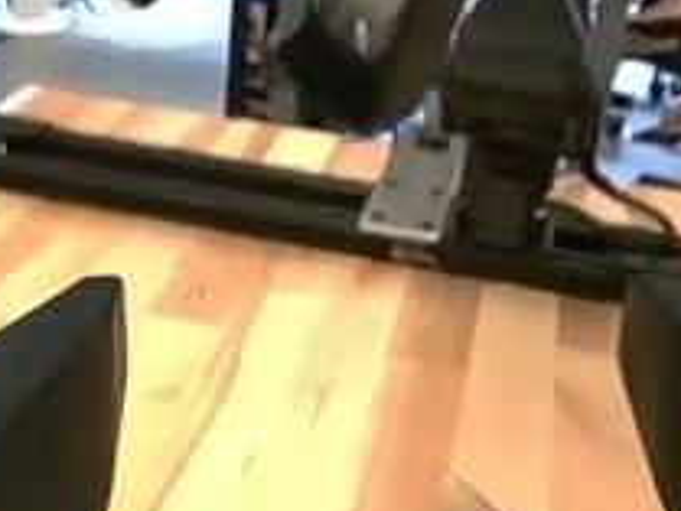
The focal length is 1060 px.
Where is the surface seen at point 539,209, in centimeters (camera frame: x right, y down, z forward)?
(11.7, -2.8, 63.5)

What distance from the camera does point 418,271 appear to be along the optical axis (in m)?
0.635

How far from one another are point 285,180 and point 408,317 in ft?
0.502

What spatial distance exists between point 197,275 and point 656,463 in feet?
1.689

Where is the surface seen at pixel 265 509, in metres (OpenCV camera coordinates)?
(-0.032, 0.103, 0.445)

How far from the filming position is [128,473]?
453mm

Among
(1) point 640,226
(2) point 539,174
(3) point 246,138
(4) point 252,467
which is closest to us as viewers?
(4) point 252,467

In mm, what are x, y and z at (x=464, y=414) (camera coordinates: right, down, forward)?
(58, 74, 516)

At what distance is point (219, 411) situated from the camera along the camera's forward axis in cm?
49.8

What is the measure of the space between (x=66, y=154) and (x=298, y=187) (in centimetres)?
16.2

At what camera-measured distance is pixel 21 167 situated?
26.63 inches

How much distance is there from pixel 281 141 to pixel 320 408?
310 millimetres

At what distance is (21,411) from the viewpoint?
0.076 meters

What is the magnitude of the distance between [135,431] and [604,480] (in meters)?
0.209

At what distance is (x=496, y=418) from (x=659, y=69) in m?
2.262

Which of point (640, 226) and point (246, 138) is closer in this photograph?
point (640, 226)

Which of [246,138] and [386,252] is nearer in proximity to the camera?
[386,252]

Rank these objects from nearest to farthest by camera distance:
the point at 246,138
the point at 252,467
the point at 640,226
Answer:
the point at 252,467 < the point at 640,226 < the point at 246,138

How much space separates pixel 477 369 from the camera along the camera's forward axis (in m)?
0.551

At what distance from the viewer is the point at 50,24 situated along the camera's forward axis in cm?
342.0

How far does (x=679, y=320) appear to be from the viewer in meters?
0.096

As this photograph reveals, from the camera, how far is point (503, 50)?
0.582 meters
